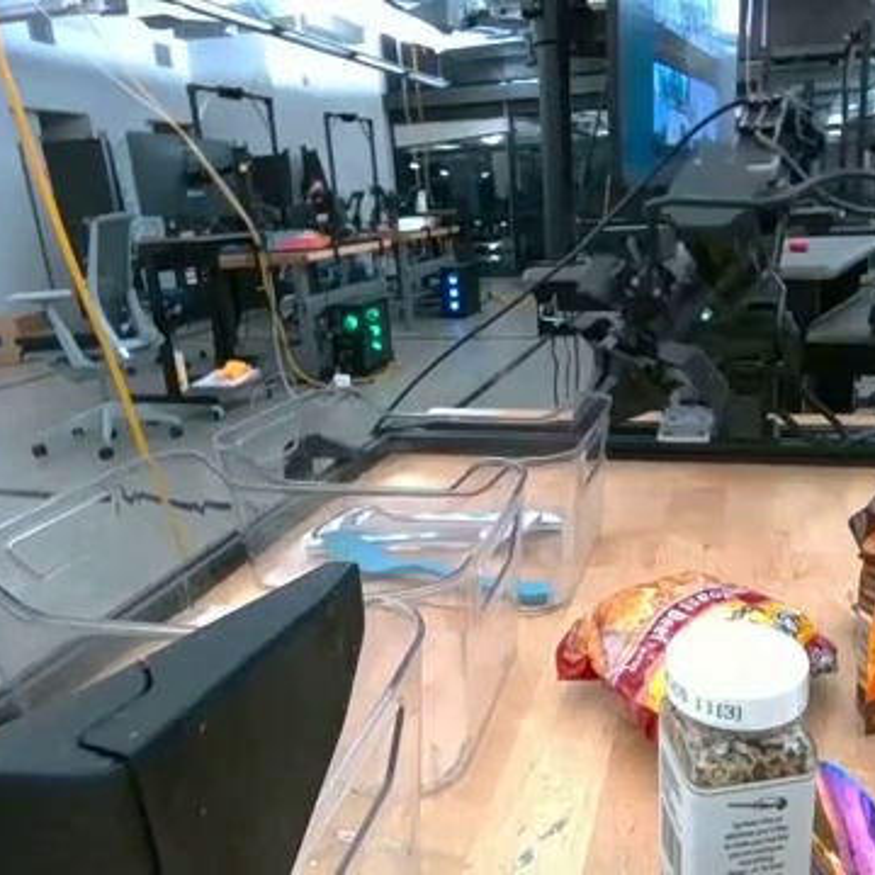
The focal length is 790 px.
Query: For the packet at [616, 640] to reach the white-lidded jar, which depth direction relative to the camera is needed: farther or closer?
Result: closer
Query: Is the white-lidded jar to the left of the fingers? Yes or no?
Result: no
